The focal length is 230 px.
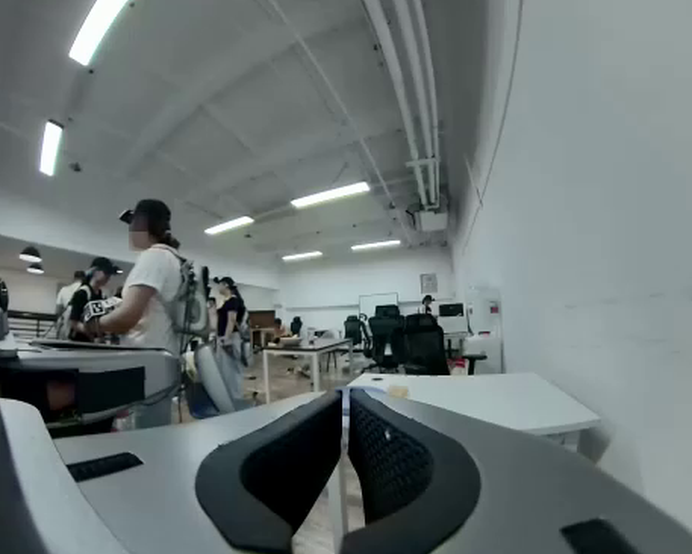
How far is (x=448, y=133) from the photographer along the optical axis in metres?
2.692

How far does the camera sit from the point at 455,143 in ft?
8.765

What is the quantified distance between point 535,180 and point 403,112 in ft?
4.323

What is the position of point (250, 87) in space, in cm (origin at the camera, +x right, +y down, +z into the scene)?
(-114.8, -230.4, 218.9)

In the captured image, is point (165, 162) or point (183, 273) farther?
point (165, 162)

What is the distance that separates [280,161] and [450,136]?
8.605 ft

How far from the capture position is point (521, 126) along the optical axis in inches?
34.06

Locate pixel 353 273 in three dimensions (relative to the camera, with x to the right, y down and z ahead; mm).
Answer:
(188, -93, 5584)

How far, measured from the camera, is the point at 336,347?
9.287 ft

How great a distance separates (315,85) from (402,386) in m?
3.108

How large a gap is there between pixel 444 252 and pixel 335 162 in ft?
10.158

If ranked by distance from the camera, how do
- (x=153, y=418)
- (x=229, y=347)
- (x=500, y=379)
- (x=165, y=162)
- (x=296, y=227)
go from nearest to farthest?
(x=153, y=418) → (x=500, y=379) → (x=229, y=347) → (x=165, y=162) → (x=296, y=227)

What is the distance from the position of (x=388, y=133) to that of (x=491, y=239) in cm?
213.0

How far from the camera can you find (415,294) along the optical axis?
5.146 metres

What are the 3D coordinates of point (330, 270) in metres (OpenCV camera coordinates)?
(-0.380, -0.173, 5.744)

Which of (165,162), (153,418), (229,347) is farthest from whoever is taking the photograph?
(165,162)

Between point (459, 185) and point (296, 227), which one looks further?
point (296, 227)

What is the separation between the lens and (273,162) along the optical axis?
3.493m

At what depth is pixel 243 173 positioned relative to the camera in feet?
12.074

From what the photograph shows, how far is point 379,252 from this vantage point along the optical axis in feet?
17.864

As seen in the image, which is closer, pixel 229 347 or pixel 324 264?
pixel 229 347

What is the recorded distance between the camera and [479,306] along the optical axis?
1842mm

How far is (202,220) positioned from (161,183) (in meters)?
1.433
